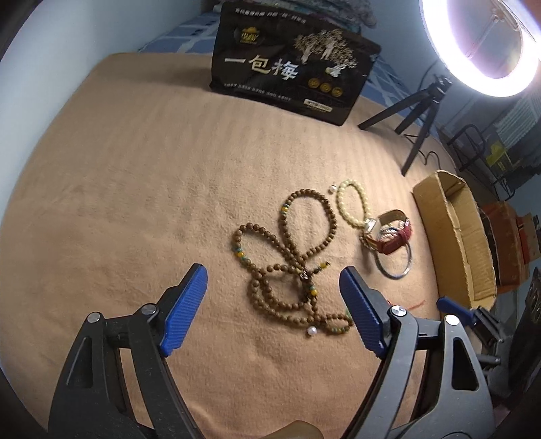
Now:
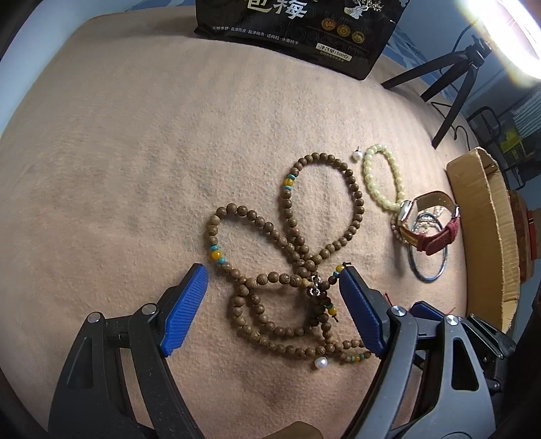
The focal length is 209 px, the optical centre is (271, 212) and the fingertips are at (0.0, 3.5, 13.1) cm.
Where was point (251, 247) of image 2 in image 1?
[261, 250]
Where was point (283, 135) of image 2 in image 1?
[280, 177]
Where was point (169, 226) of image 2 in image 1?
[208, 236]
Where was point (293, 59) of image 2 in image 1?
[287, 113]
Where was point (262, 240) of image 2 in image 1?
[269, 246]
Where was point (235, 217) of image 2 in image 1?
[251, 232]
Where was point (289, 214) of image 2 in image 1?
[285, 229]
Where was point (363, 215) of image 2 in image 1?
[336, 230]
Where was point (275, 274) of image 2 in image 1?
[278, 265]
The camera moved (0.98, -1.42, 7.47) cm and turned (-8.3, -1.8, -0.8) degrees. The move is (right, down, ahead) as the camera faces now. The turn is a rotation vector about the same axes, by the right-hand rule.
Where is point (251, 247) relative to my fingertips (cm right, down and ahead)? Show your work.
In image 1: (261, 250)
Lens distortion: small
Corrected for the turn = (261, 250) rotated by (8.3, 1.8, 0.8) degrees = (267, 219)
Disparity in y = 219 - 247 = -28 px
Pixels from centre = 219 - 212 = 7 px
Depth = (focal length * move down - pixels from centre * move ahead) / disparity = (209 * (-1.42) - 7 * 7.47) / (-28) = (-296.78 - 52.29) / (-28) = -349.07 / (-28) = 12.5 cm
Right of the camera = (x - centre x) * depth / focal length = (251 - 271) * 12.5 / 209 = -1.2 cm
Down from the camera = (y - centre y) * depth / focal length = (247 - 212) * 12.5 / 209 = 2.1 cm
Offset = (right, down, depth) - fingertips = (-1.2, 2.1, 12.5) - (0.0, 3.5, 13.1) = (-1.2, -1.4, -0.6) cm
Between the fingers? maybe
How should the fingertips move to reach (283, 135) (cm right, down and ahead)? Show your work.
In image 1: (280, 177)
Lens distortion: too large to triangulate
Depth ≈ 15.8 cm
Right of the camera ≈ 1.0 cm
Down from the camera ≈ -6.1 cm
Offset = (right, down, depth) - fingertips = (1.0, -6.1, 15.8) - (0.0, 3.5, 13.1) = (1.0, -9.6, 2.7) cm
Between the fingers? no
